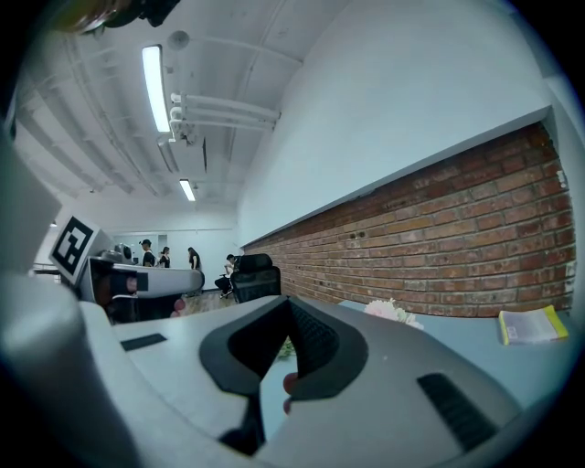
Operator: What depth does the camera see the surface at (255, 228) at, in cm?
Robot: 246.0 cm or so.
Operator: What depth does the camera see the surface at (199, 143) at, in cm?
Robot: It's roughly 166.0 cm from the lens.
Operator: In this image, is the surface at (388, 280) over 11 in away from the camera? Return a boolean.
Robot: true
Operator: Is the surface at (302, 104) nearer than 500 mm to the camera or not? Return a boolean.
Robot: false
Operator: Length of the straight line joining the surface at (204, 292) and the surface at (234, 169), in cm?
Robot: Around 376.1 cm, point to point.
